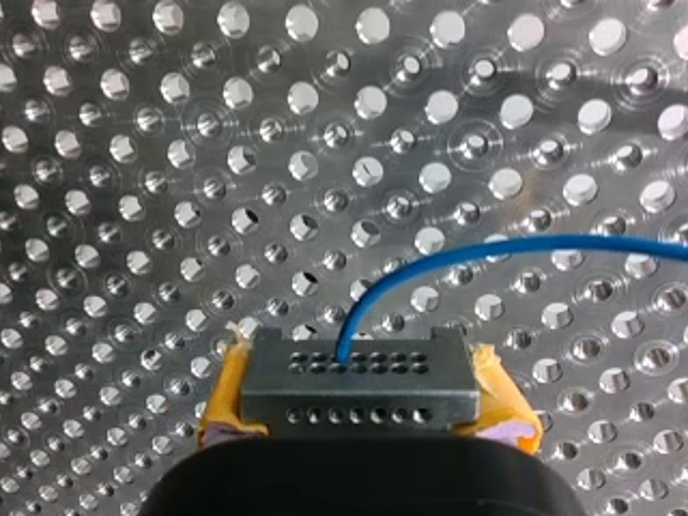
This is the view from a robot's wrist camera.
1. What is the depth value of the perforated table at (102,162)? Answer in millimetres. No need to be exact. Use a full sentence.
In this image, the depth of the perforated table at (102,162) is roughly 214 millimeters.
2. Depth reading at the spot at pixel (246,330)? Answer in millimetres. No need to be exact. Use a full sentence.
From the lens, the spot at pixel (246,330) is about 227 millimeters away.
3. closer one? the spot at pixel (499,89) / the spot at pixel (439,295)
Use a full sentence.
The spot at pixel (499,89) and the spot at pixel (439,295) differ in depth, and the closer of them is the spot at pixel (499,89).
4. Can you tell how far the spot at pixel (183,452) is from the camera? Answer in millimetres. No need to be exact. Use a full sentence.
The distance between the lens and the spot at pixel (183,452) is 258 millimeters.
